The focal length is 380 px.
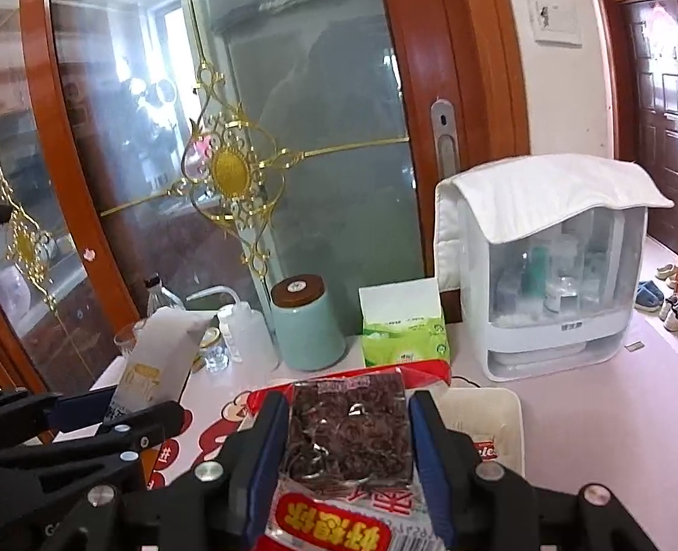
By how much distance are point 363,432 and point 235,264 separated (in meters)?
0.577

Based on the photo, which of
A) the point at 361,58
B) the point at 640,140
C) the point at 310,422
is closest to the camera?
the point at 310,422

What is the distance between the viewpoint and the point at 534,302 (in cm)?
42.3

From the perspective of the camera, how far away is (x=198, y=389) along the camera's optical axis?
588mm

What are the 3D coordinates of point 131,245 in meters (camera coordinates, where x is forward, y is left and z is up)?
(0.635, 0.396, 0.064)

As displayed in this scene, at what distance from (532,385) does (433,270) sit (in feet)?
0.828

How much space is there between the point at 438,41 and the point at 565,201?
290 millimetres

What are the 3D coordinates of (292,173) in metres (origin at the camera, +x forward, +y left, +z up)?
(0.567, 0.073, 0.161)

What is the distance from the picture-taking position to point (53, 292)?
74.3 cm

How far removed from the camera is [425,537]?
0.079m

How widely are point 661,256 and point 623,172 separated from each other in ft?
7.866

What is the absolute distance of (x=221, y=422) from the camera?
511 millimetres

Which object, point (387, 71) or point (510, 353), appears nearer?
point (510, 353)

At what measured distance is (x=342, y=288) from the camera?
25.83 inches

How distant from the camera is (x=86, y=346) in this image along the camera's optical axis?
821mm

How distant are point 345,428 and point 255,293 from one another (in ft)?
1.912

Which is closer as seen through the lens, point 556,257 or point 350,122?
point 556,257

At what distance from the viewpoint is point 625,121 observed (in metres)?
2.102

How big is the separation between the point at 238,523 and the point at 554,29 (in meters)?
0.632

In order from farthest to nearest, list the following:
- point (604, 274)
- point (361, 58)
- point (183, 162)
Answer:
point (183, 162), point (361, 58), point (604, 274)

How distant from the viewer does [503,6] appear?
388 millimetres

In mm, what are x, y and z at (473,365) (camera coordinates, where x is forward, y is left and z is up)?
(515, -200, -132)

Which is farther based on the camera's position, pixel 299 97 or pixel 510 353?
pixel 299 97
